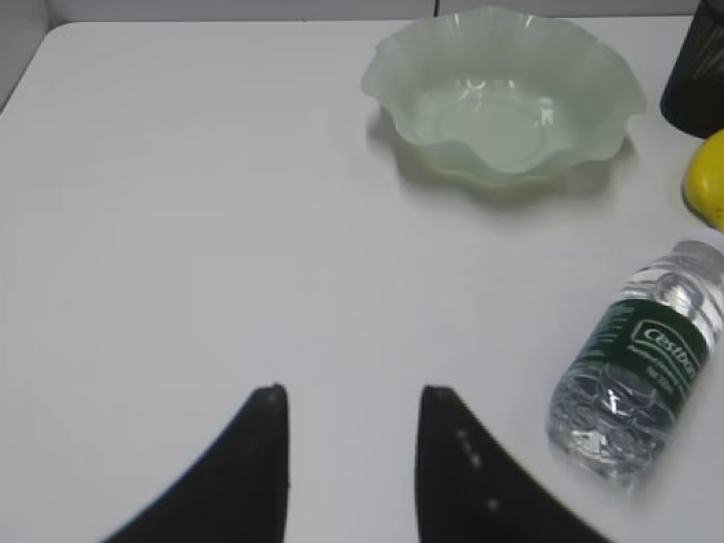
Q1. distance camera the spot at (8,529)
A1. About 34.9 cm

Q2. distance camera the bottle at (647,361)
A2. About 35.8 cm

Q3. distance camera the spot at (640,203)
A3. About 52.0 cm

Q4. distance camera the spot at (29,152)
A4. About 54.9 cm

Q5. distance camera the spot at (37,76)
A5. About 62.3 cm

